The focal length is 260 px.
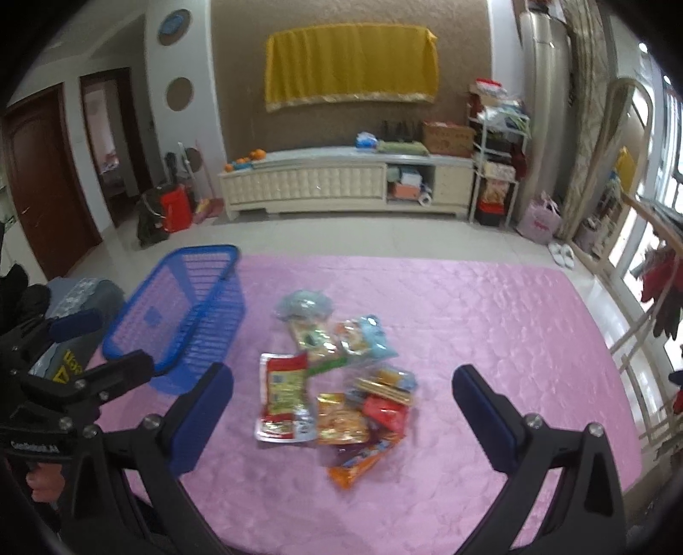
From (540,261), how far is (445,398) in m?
1.471

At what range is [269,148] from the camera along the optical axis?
1.746m

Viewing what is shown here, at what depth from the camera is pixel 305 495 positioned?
0.239 meters

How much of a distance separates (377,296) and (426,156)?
4.325 feet

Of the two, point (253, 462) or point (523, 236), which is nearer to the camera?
point (253, 462)

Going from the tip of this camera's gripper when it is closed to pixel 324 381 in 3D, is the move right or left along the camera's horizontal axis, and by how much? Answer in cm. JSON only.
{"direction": "left", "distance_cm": 2.8}

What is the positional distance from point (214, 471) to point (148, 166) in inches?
148.35

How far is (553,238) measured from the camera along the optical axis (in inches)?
55.18

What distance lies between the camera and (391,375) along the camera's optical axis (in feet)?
1.041

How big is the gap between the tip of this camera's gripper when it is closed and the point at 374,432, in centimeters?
21.2

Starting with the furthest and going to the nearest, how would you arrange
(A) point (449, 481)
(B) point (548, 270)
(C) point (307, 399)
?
1. (B) point (548, 270)
2. (C) point (307, 399)
3. (A) point (449, 481)

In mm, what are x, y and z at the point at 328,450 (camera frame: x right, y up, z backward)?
(-18, -203, -286)

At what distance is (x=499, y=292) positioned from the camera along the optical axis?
48.0 centimetres

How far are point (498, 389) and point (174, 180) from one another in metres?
2.381

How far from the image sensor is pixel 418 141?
1.597m

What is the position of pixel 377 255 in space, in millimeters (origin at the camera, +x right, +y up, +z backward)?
(180, 182, -1354)

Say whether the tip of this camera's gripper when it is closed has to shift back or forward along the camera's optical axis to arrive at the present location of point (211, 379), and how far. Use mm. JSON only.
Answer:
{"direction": "back", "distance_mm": 40}

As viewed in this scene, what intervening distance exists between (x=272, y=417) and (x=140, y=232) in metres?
2.036

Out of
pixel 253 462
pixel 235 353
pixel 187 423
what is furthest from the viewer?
pixel 235 353

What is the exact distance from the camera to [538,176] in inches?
49.47

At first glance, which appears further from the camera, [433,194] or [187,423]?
[433,194]

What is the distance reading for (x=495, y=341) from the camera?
15.42 inches

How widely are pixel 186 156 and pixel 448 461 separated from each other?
2448 mm

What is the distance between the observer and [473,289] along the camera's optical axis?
49.4cm

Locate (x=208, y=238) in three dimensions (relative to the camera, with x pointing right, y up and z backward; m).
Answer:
(-0.940, 0.363, -1.634)

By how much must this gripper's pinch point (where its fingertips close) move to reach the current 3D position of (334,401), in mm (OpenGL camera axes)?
(-13, -115, -206)

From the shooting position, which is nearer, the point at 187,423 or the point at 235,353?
the point at 187,423
